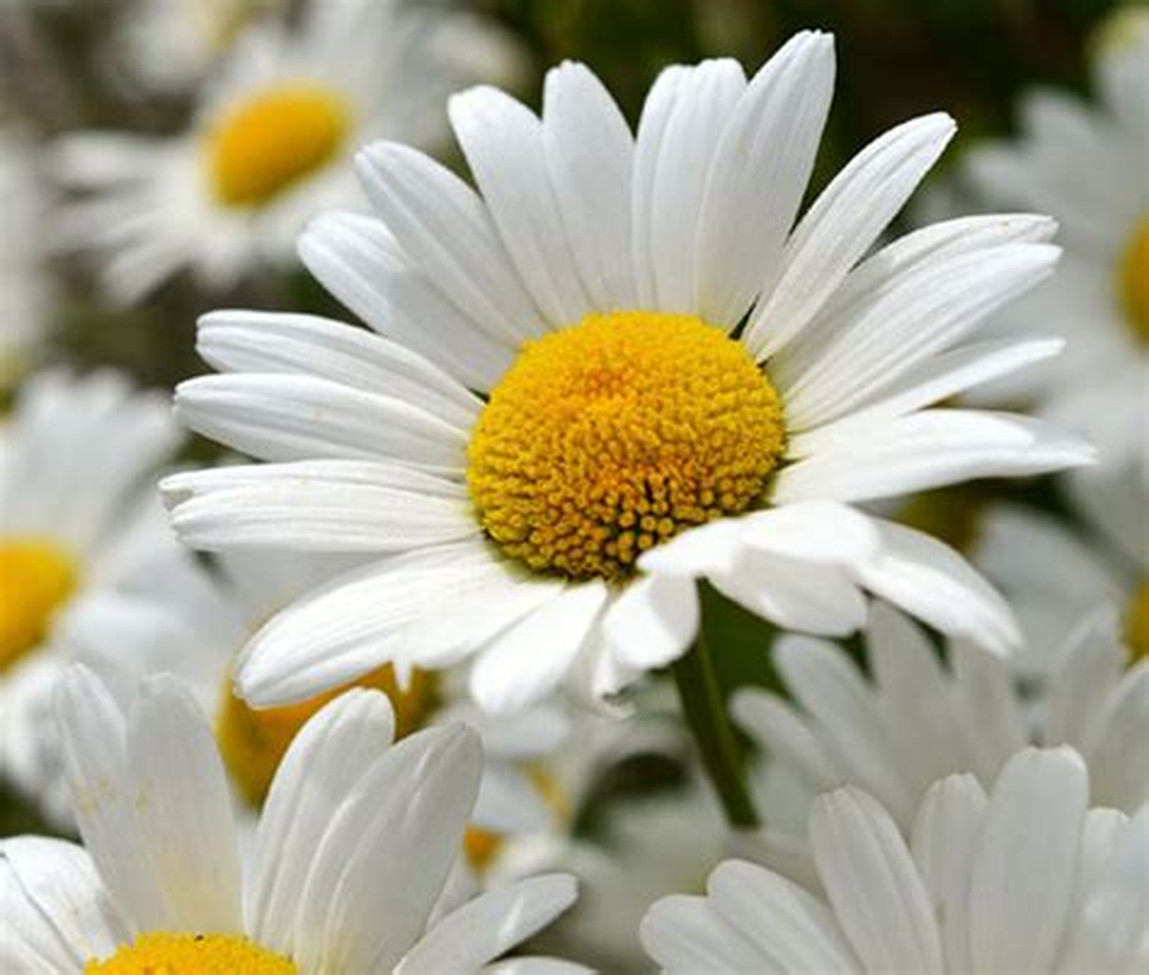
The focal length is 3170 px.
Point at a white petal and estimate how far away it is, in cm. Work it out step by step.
Pixel: (386, 622)
Opposite edges: (236, 673), (561, 583)
Apparent size = sqrt((561 - 236)**2 + (673 - 583)**2) = 337 px
True size ~ 1.8 cm
Depth = focal length * true size / apparent size = 3170 * 1.8 / 337 = 16.9 cm
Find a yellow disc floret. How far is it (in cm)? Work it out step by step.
Pixel: (621, 440)
Opposite edges: (476, 503), (767, 381)
Apparent size = sqrt((767 - 476)**2 + (503 - 381)**2) = 316 px
True size ~ 1.8 cm
Depth = focal length * true size / apparent size = 3170 * 1.8 / 316 = 18.1 cm
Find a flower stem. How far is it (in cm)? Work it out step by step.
Pixel: (713, 733)
Opposite edges: (699, 629), (742, 828)
Apparent size = sqrt((742 - 699)**2 + (828 - 629)**2) = 204 px
True size ~ 1.2 cm
Depth = focal length * true size / apparent size = 3170 * 1.2 / 204 = 18.6 cm
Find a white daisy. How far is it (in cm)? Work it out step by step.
Pixel: (619, 391)
Opposite edges: (175, 515), (1048, 268)
Apparent size = sqrt((1048 - 175)**2 + (515 - 268)**2) = 907 px
True size ~ 5.2 cm
Depth = focal length * true size / apparent size = 3170 * 5.2 / 907 = 18.2 cm
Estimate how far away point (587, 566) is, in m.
0.178
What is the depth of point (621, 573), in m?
0.177
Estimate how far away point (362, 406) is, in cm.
18.4
